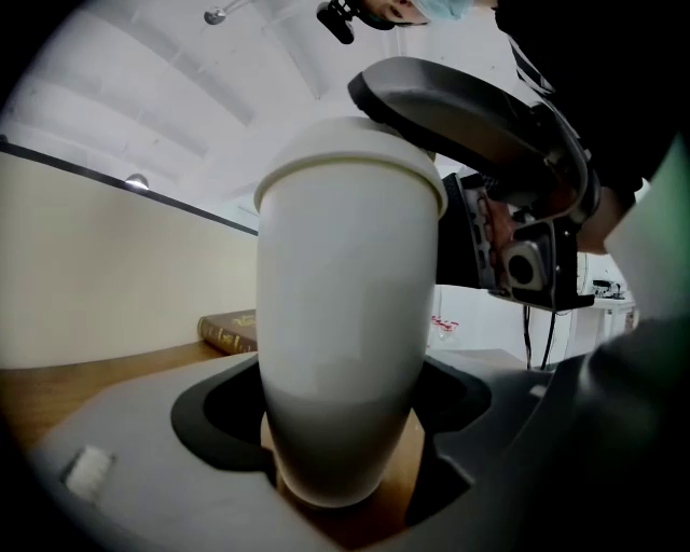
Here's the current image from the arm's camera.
Identify whichever of the spot at column 202, row 194 and the spot at column 484, row 313 lies farther from the camera. Format: JSON
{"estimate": "spot at column 202, row 194"}
How far away does the spot at column 463, row 328 sit from the point where this was shot in meters? Format: JSON
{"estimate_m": 1.31}
How far into the scene is the spot at column 246, row 215, counting from the camera in meters? Format: JSON
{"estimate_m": 3.19}
How far is the spot at column 463, row 328 away from the spot at column 232, row 291 in meters? Format: JSON
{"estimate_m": 1.79}
Please tell me the depth of the spot at column 453, row 334 as seen from the camera. I need it in meters. Format: JSON
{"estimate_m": 1.28}
Is the spot at column 232, row 291 located more distant from the camera compared to the spot at column 209, row 150? Format: JSON
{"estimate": false}
Any idea how far the spot at column 246, row 215 is from the spot at column 202, row 194 in meters? Format: JSON
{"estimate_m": 1.02}
